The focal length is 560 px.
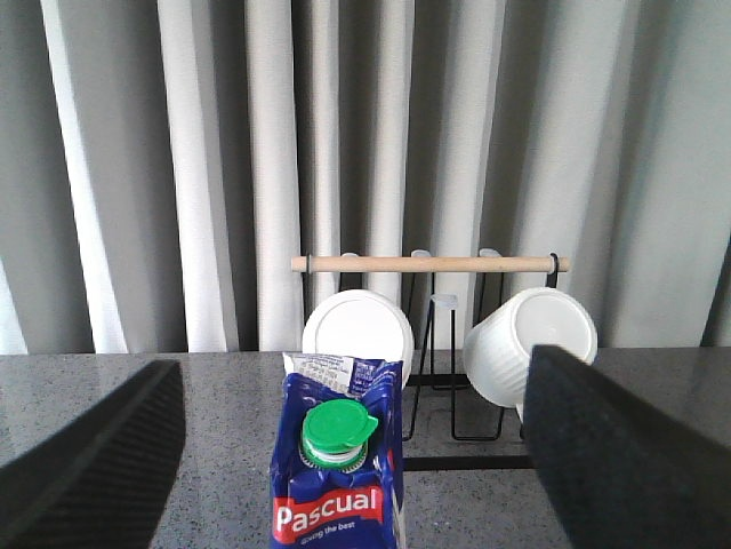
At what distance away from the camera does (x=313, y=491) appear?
0.804 feet

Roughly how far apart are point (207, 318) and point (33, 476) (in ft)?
2.004

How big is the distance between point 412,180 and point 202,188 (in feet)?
0.760

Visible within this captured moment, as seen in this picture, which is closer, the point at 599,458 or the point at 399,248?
the point at 599,458

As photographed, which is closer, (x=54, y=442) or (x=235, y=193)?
(x=54, y=442)

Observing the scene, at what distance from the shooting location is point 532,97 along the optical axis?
2.006 ft

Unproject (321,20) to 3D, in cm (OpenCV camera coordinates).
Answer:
(-4.3, -21.9, 53.9)

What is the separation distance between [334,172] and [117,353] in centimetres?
34.0

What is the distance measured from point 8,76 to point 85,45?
0.098 metres

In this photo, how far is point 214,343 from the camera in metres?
0.674

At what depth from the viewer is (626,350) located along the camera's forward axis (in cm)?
70.9

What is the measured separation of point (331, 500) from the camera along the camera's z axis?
0.823 feet

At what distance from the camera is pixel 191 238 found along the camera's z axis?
618mm

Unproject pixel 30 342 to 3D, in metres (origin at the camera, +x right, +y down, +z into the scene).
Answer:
(-0.389, 0.108, 0.655)

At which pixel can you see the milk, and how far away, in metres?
[339, 482], 0.247 metres

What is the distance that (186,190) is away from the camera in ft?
1.958

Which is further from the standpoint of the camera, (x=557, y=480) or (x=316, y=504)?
(x=316, y=504)

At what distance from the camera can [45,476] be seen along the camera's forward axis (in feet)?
0.224
